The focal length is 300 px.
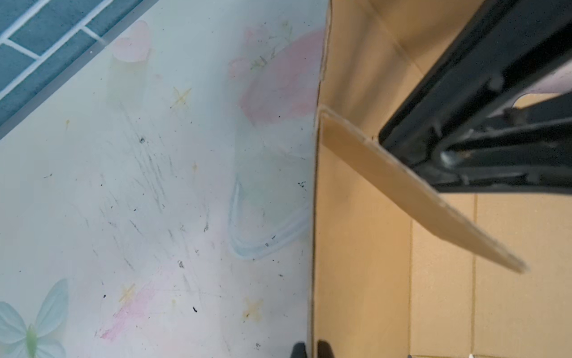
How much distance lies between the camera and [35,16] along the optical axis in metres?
0.35

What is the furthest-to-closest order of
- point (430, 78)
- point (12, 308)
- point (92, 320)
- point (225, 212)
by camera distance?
point (12, 308)
point (92, 320)
point (225, 212)
point (430, 78)

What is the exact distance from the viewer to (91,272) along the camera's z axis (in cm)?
34.1

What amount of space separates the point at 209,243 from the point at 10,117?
347 millimetres

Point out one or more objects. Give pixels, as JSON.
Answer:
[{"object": "raised wall panel", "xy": [356, 260]}]

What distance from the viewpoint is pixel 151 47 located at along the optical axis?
0.36 m

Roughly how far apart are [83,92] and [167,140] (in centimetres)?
13.3

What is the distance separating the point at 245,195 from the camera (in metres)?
0.30

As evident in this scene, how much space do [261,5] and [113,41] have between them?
0.18 metres

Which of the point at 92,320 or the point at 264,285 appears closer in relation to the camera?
the point at 264,285

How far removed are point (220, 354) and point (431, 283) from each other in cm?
20.0

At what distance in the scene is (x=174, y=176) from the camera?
1.083 ft

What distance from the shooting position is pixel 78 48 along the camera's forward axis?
409 millimetres

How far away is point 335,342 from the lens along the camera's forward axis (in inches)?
4.18

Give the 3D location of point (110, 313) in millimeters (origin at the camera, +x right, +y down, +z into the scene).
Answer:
(-180, 130, 327)

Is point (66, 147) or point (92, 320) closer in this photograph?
point (92, 320)

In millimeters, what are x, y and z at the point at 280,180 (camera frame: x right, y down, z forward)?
(-4, 2, 296)

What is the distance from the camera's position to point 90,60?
409mm
